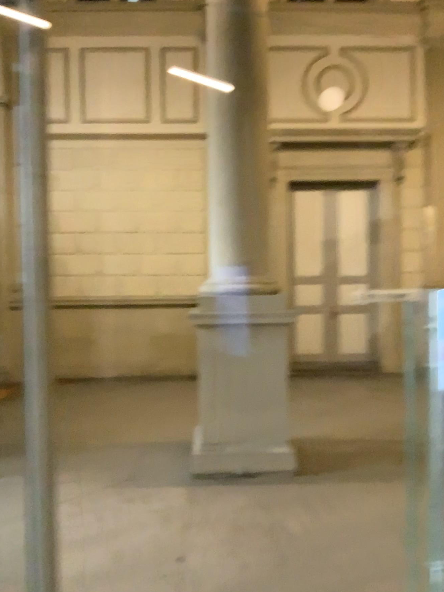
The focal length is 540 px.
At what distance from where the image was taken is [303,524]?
3451 millimetres

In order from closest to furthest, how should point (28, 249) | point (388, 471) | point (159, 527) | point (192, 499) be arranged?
1. point (28, 249)
2. point (159, 527)
3. point (192, 499)
4. point (388, 471)

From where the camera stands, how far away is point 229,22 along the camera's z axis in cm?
441

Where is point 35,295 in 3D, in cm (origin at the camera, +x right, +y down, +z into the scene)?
(-48, 0, 142)

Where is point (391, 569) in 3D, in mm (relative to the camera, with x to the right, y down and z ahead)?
(902, 1460, 2870)

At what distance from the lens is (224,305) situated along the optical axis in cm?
439

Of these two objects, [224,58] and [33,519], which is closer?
[33,519]

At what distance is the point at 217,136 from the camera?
177 inches

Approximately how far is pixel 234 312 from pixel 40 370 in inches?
119

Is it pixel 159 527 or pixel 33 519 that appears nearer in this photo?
pixel 33 519

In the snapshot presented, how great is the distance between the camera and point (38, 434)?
1412mm

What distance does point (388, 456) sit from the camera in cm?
458

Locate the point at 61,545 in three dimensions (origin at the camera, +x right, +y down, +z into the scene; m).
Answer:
(-0.95, 1.47, 3.21)

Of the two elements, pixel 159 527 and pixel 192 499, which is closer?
pixel 159 527

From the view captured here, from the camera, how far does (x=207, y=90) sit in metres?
4.48

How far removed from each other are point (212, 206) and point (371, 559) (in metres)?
2.84

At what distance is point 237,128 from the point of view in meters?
4.50

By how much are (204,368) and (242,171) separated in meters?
1.65

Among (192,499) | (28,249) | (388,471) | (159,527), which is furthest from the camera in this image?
(388,471)

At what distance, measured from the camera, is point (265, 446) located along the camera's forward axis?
14.5ft

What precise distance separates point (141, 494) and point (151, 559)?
950mm

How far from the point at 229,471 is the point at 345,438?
120 cm

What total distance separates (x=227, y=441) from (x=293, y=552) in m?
1.40
